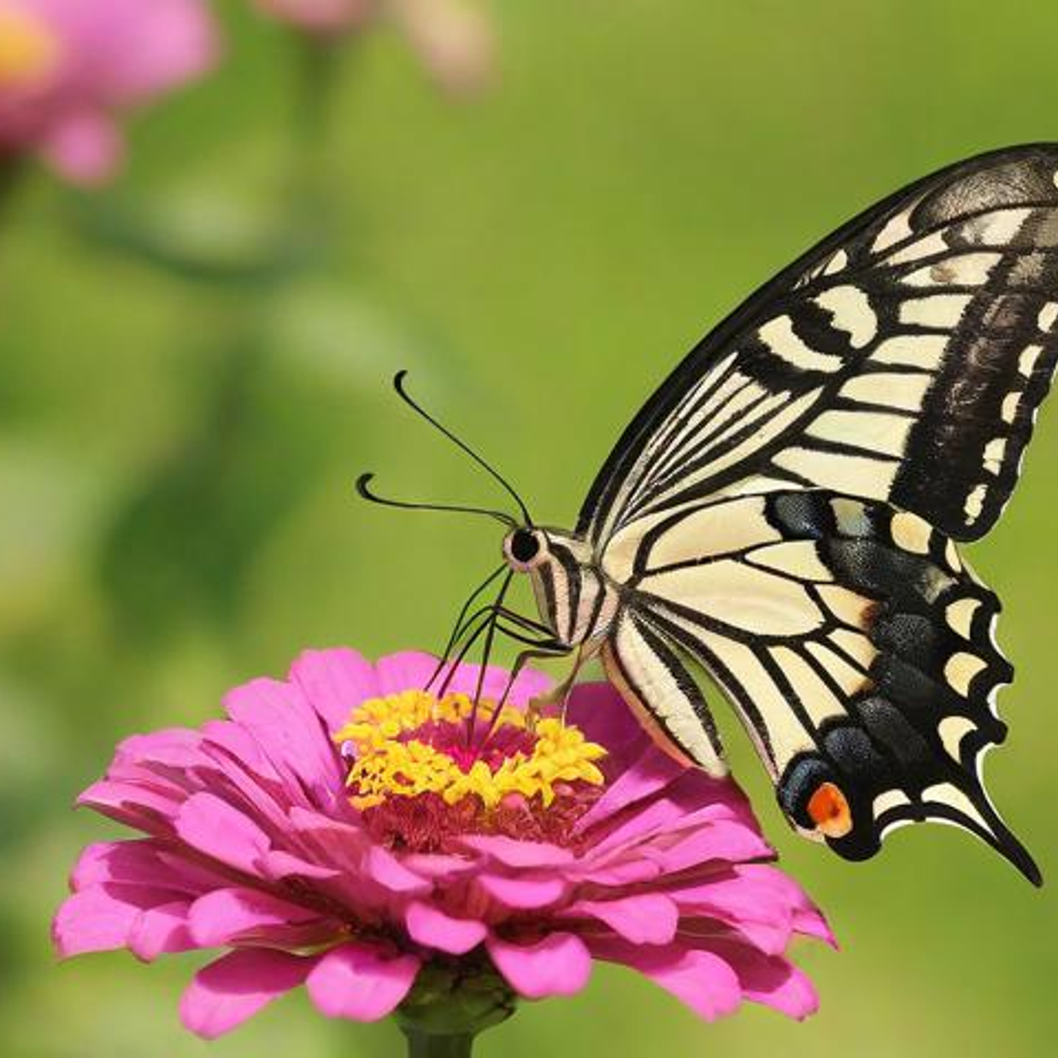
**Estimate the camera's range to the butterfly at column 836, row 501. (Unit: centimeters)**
24.5 centimeters

